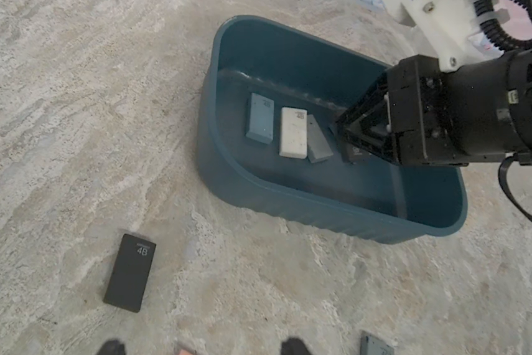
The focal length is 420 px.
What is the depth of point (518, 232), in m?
0.471
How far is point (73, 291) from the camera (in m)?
0.278
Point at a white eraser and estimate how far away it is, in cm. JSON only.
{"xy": [290, 114], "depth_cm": 40.2}
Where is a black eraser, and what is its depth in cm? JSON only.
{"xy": [133, 262], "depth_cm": 29.2}
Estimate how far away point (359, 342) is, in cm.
33.4
